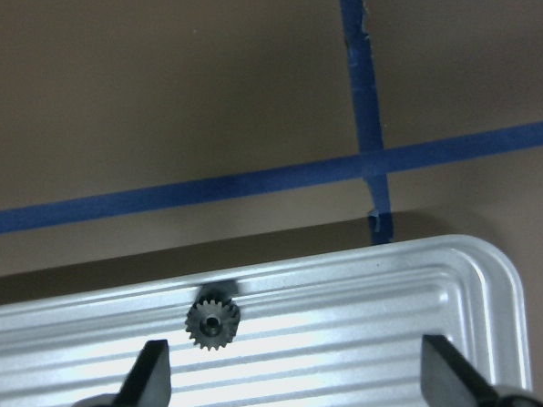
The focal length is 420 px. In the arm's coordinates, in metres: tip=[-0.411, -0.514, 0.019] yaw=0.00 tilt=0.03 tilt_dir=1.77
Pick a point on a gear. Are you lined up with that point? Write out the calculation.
Gear: at (211, 322)
Spot straight below the gripper: (289, 324)
Gap right in the picture ≈ -0.032 m
Gap up in the picture ≈ 0.005 m
Picture right, in the arm's axes = (cos(yaw), sin(yaw)) = (cos(0.00), sin(0.00)) = (1.000, 0.000)
Picture up, in the arm's axes = (-sin(yaw), cos(yaw)) = (0.000, 1.000)
Move = gap right * picture right + gap up * picture up = -0.032 * (1.000, 0.000) + 0.005 * (0.000, 1.000) = (-0.032, 0.005) m
Target = tip + move = (-0.411, -0.514) + (-0.032, 0.005) = (-0.443, -0.509) m
Distance to move = sqrt((-0.032)^2 + 0.005^2) = 0.032 m
Lined up (within 0.02 m)? 0.032 >= 0.02, so no
